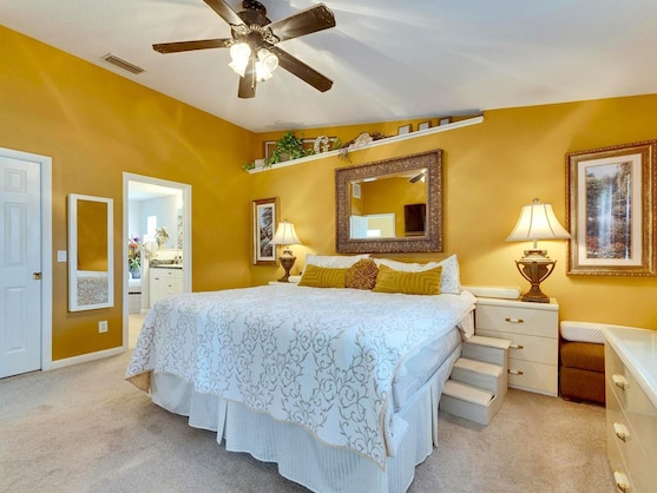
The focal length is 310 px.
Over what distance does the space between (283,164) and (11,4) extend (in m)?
3.00

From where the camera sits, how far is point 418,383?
1649mm

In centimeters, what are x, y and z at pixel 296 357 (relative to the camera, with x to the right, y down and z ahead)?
(-16, 54, 152)

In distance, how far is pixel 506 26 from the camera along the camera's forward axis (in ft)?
6.95

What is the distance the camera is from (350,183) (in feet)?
13.4

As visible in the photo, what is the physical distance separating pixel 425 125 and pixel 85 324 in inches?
172

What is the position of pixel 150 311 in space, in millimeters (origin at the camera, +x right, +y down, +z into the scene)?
(-1344, 494, 2349)

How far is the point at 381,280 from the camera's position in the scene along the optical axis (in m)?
3.05

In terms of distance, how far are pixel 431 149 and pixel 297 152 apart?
6.50 feet

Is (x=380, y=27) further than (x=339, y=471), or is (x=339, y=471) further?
(x=380, y=27)

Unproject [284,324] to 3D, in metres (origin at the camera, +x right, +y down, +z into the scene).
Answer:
(-0.23, 0.41, 1.63)

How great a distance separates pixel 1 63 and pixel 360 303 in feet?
12.7

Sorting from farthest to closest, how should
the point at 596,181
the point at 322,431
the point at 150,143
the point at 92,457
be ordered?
the point at 150,143 → the point at 596,181 → the point at 92,457 → the point at 322,431

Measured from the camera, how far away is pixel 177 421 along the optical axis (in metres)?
2.17

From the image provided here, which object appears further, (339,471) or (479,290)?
(479,290)

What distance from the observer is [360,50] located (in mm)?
2602

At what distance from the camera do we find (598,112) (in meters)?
2.72

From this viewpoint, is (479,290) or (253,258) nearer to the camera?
(479,290)

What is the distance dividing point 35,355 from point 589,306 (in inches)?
205

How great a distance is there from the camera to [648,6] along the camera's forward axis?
180 centimetres

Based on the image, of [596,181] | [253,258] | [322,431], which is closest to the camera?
[322,431]

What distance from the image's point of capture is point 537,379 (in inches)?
101

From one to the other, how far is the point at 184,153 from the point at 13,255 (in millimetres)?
2139
